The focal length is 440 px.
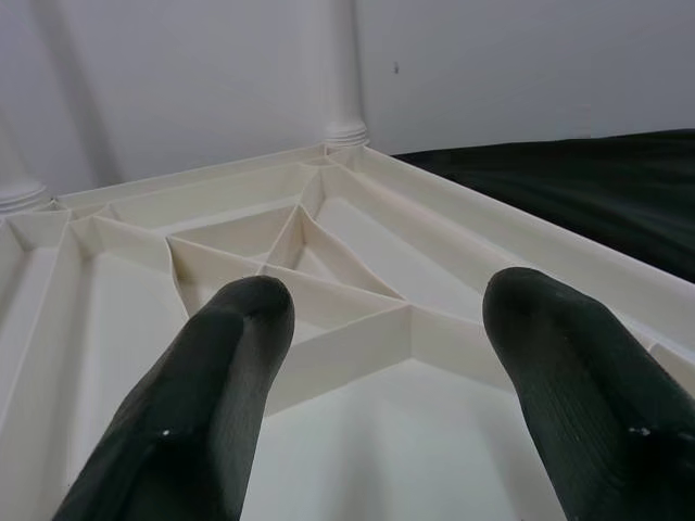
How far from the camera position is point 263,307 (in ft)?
0.28

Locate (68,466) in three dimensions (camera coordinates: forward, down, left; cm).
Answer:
(16.6, 7.9, 10.8)

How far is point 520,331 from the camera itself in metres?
0.09

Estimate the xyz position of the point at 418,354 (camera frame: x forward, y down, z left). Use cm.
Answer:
(21.0, 4.5, -3.2)

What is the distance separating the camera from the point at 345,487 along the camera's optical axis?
156 millimetres

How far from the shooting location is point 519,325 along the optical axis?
0.09m

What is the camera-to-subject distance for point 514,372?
0.09 m

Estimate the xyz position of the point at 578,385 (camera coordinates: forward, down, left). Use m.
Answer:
(0.067, 0.019, -0.035)

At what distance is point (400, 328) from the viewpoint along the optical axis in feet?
0.68

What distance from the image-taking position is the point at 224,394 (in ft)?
0.20

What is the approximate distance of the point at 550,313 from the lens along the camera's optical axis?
7.7cm

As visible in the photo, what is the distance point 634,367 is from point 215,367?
0.195 feet

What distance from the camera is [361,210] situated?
45.0cm
